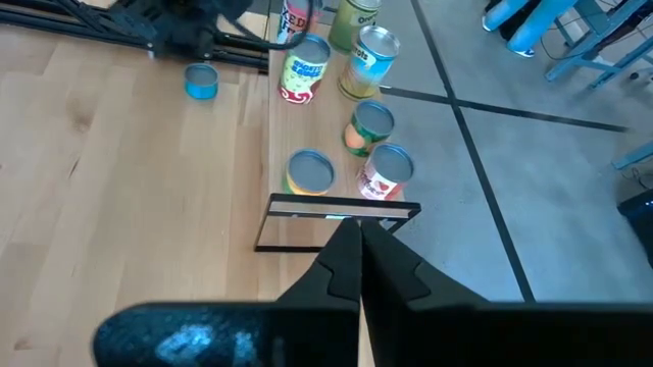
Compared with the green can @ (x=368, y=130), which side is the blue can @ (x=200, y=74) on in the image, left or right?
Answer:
left
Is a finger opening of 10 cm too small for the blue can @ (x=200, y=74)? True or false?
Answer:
False.
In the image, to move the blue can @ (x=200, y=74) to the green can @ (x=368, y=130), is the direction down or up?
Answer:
down
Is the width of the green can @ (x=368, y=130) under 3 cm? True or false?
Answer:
False.
